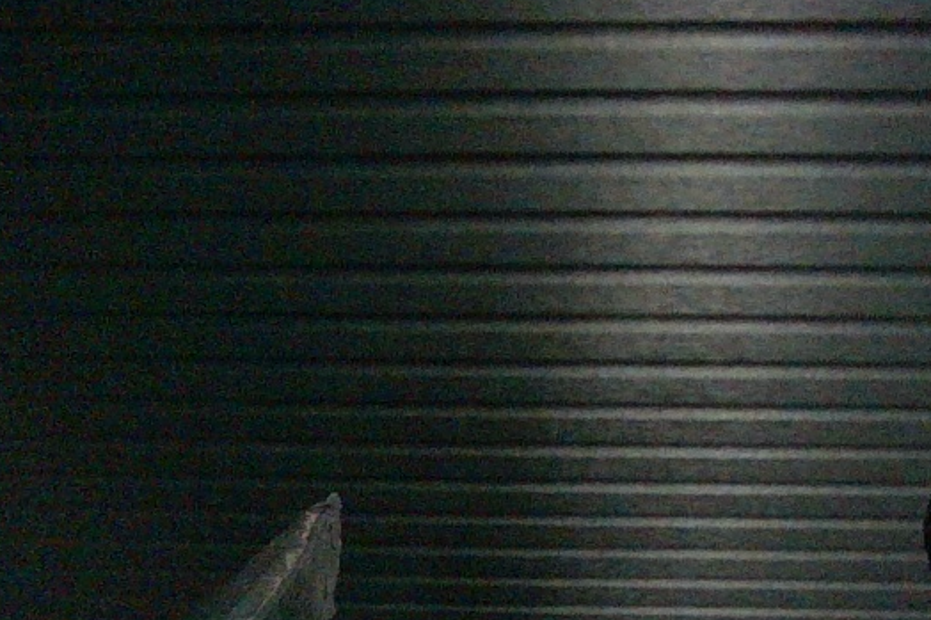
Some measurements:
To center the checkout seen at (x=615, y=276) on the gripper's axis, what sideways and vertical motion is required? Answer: 0.4 in to the right, 1.8 in down
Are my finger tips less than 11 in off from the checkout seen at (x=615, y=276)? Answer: yep
